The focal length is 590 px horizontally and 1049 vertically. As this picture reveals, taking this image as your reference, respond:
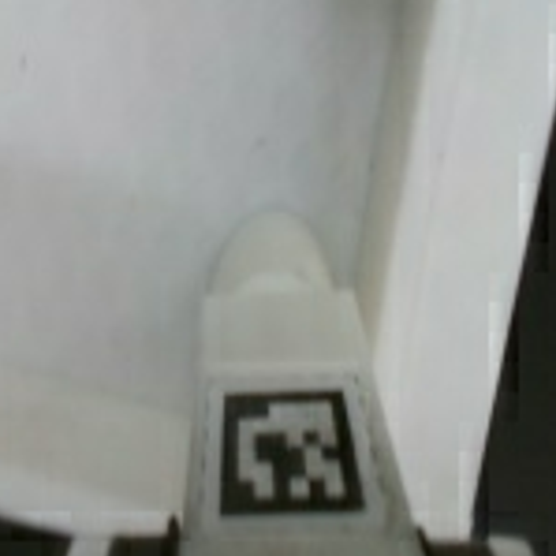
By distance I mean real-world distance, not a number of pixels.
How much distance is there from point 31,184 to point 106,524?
0.170ft

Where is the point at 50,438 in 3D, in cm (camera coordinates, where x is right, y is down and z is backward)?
(-5.6, 2.2, -14.5)

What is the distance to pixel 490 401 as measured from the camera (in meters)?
0.130

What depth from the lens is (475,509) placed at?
0.170 m

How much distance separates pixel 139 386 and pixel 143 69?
48mm

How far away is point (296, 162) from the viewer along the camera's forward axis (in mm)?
147

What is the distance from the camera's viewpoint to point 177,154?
0.146 metres

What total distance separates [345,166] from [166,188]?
45mm

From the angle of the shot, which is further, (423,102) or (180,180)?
(180,180)

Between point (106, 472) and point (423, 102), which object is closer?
point (423, 102)

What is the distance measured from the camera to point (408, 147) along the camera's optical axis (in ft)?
0.398

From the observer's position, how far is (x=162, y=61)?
142 mm

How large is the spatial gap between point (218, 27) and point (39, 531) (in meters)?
0.096

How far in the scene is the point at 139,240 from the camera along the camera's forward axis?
0.150 meters

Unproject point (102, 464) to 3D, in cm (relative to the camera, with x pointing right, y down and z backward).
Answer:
(-4.3, 2.6, -14.2)

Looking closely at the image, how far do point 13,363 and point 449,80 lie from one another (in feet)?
0.381

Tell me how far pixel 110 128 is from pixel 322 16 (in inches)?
2.14

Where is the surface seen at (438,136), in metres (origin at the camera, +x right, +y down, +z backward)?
(0.032, -0.016, -0.120)

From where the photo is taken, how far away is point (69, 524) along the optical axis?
5.26 inches

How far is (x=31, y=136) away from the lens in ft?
0.472
